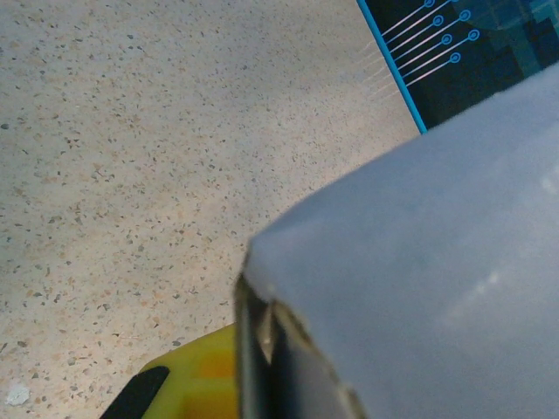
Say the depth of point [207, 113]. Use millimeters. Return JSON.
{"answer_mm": 266}
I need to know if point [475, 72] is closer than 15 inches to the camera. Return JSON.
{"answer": false}
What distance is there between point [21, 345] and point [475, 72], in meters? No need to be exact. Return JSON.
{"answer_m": 0.73}
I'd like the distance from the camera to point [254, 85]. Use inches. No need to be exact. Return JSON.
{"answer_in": 13}
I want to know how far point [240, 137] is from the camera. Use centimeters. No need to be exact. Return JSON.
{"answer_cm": 28}
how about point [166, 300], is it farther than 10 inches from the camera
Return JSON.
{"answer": false}
